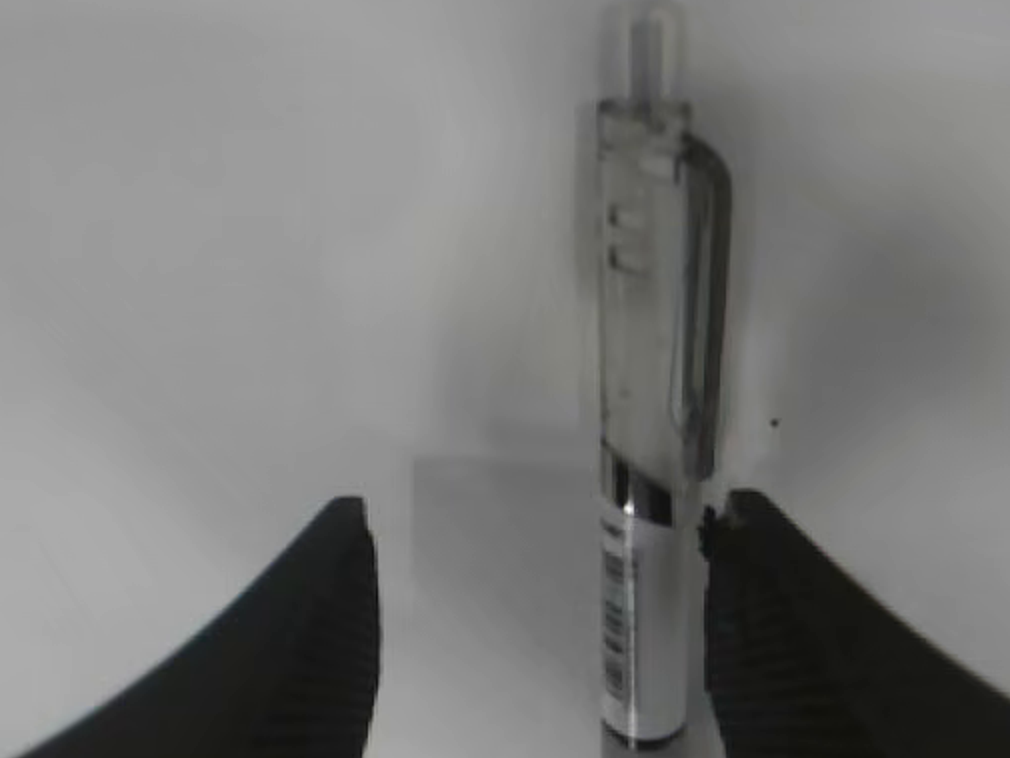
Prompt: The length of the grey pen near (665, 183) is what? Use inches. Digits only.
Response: 3.8

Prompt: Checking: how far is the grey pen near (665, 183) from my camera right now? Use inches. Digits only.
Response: 4.3

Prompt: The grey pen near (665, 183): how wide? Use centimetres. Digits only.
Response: 1.5

